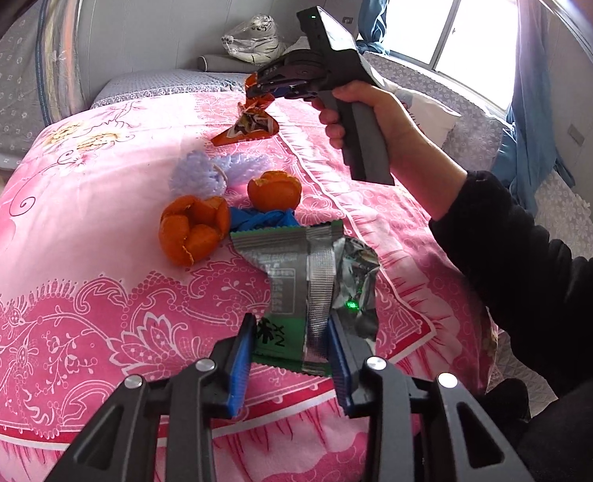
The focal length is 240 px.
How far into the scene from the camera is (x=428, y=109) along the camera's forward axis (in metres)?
0.95

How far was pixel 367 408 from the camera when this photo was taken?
2.34 inches

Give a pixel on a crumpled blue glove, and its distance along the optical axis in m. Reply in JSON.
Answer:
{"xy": [263, 220], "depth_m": 0.190}

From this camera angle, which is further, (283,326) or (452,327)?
(452,327)

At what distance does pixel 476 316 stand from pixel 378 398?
240mm

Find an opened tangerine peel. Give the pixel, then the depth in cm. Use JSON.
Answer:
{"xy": [192, 231], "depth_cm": 16.9}

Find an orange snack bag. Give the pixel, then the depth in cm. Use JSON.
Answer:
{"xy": [249, 128], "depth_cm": 29.1}

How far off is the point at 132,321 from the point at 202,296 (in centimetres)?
5.5

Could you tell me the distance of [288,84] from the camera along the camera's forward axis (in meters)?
0.24

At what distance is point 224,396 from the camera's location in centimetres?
6.2

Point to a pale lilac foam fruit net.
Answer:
(209, 172)

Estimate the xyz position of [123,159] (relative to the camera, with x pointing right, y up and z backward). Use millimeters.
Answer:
(-228, 114, -250)

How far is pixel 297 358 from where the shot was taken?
10.3 cm

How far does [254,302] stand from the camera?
0.17 metres

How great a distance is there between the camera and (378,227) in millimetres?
267

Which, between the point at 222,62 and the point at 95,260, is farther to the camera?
the point at 222,62

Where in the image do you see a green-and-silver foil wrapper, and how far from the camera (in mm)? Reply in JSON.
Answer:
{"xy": [309, 282], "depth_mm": 110}

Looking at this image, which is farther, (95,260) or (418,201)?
(418,201)

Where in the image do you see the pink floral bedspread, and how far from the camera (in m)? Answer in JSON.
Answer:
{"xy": [91, 306], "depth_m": 0.124}

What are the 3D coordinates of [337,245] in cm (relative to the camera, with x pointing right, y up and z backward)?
(2.0, -0.2, -11.6)

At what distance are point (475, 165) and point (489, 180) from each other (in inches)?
42.06

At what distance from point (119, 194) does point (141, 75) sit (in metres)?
1.83

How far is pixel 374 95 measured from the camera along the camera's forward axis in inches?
7.62
